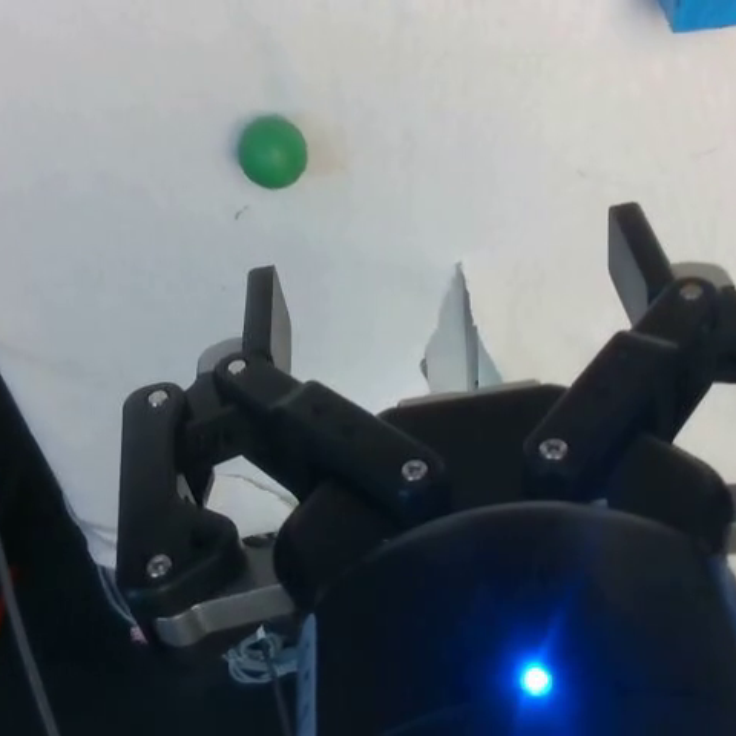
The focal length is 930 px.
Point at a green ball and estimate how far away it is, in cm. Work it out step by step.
Position in the image: (273, 144)
Edges: (272, 115), (272, 187)
Span in pixels = 187 - 115 = 72 px
Physical span ≈ 4.2 cm
Distance from the camera = focal length · physical span / span in pixels = 930 · 4.2 / 72 = 54.2 cm
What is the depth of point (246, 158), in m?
0.567
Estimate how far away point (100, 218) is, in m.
0.651
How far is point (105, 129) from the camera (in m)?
0.601
